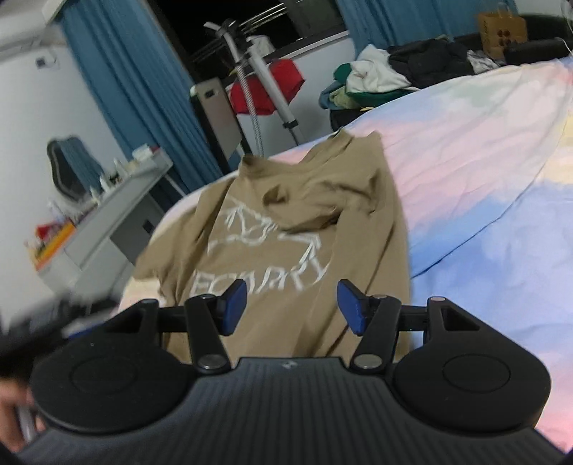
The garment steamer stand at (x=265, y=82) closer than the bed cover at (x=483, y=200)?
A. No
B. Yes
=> A.
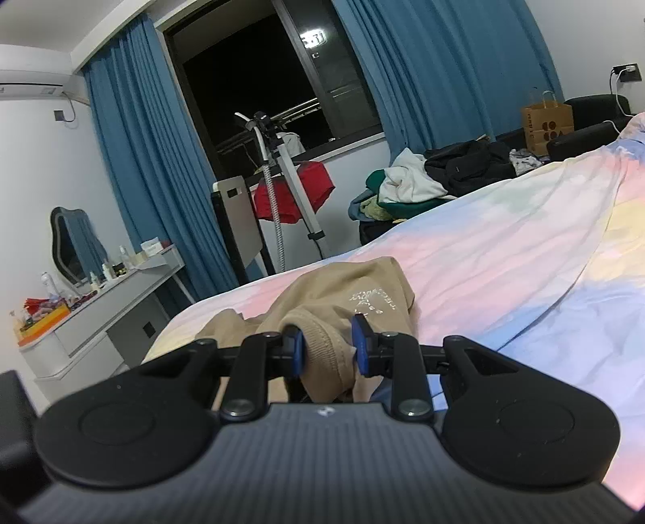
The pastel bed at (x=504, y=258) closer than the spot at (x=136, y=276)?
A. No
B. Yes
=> B.
